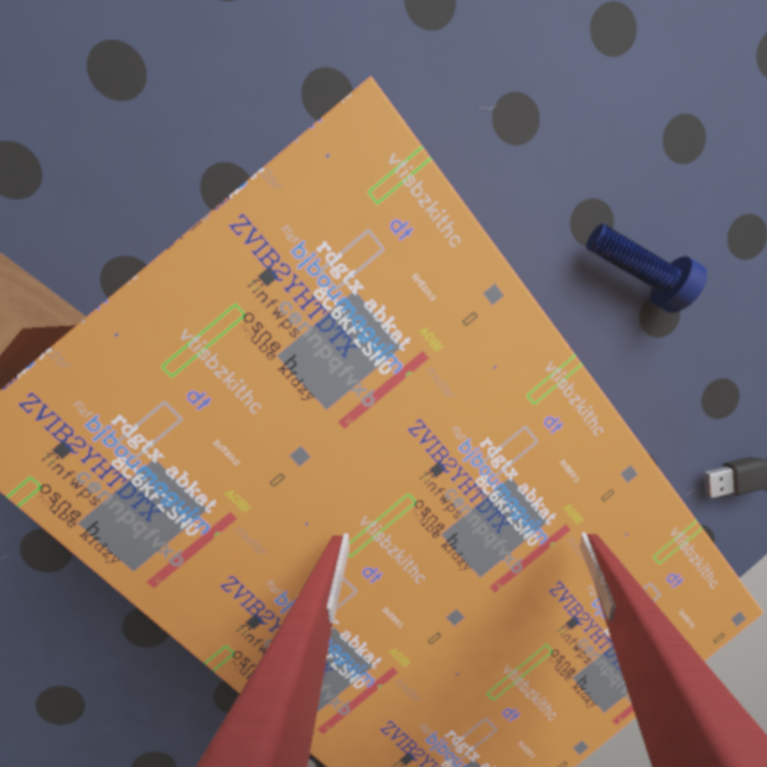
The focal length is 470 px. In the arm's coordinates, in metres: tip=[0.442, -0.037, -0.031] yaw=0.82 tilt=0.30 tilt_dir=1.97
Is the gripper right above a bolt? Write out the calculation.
Bolt: pixel (653, 270)
Where the gripper would land: (460, 528)
Gap right in the image: about 0.091 m
Gap up in the image: about 0.082 m
Image right, in the arm's axes = (cos(yaw), sin(yaw)) = (cos(0.82), sin(0.82)) = (0.682, 0.731)
Image up, in the arm's axes = (-sin(yaw), cos(yaw)) = (-0.731, 0.682)
Move = gap right * image right + gap up * image up = 0.091 * (0.682, 0.731) + 0.082 * (-0.731, 0.682) = (0.002, 0.122) m
New position = tip + move = (0.442, -0.037) + (0.002, 0.122) = (0.444, 0.085) m
Length of the move = sqrt(0.002^2 + 0.122^2) = 0.122 m
Lined up (within 0.02 m)? 0.122 >= 0.02, so no
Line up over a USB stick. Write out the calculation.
USB stick: pixel (738, 477)
Where the gripper would land: (460, 528)
Gap right in the image: about 0.146 m
Gap up in the image: about -0.013 m, after correcting for the viewing angle (in raw pixels, the point is above the landing spot)
Image right, in the arm's axes = (cos(yaw), sin(yaw)) = (cos(0.82), sin(0.82)) = (0.682, 0.731)
Image up, in the arm's axes = (-sin(yaw), cos(yaw)) = (-0.731, 0.682)
Move = gap right * image right + gap up * image up = 0.146 * (0.682, 0.731) + (-0.013) * (-0.731, 0.682) = (0.109, 0.098) m
New position = tip + move = (0.442, -0.037) + (0.109, 0.098) = (0.551, 0.061) m
Length of the move = sqrt(0.109^2 + 0.098^2) = 0.147 m
Already lined up (within 0.02 m)? 0.147 >= 0.02, so no
